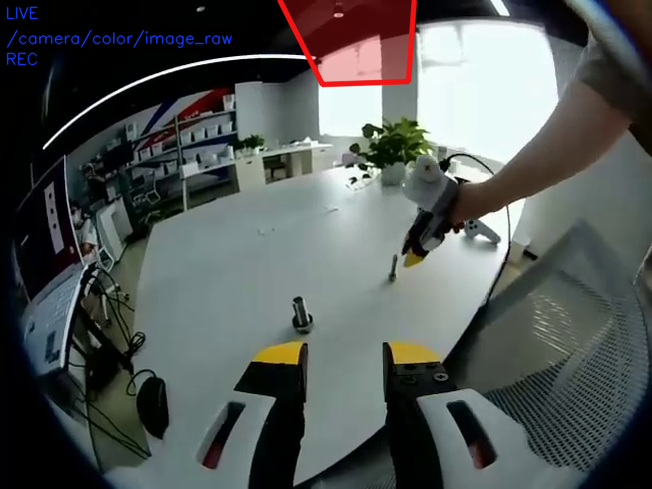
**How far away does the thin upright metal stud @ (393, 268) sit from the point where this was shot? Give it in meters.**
about 0.439 meters

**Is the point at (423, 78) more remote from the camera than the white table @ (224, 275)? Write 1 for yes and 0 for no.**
1

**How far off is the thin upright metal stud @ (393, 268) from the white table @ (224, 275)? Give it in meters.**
about 0.395 meters

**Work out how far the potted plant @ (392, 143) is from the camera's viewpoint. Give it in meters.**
about 0.923 meters

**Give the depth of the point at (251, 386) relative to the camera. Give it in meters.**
about 0.063 meters

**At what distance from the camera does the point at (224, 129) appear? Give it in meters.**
about 4.003 meters

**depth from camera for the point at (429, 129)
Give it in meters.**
about 2.295 meters

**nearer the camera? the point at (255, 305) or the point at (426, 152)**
the point at (255, 305)

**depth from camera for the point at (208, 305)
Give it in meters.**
about 0.384 meters

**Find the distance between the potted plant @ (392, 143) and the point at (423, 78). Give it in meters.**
about 2.152 meters

